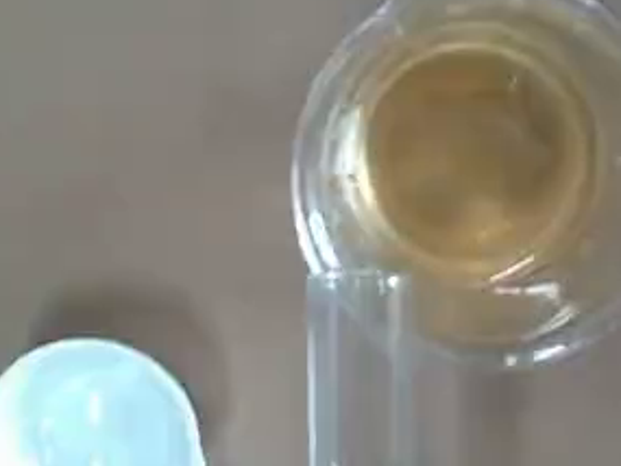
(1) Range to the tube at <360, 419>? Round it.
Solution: around 0.18 m
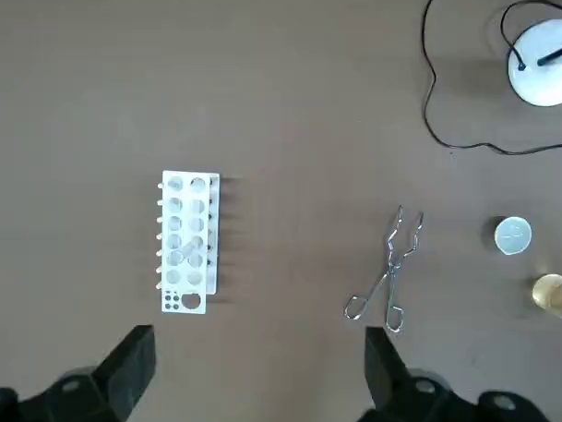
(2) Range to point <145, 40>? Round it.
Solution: around 0.61 m
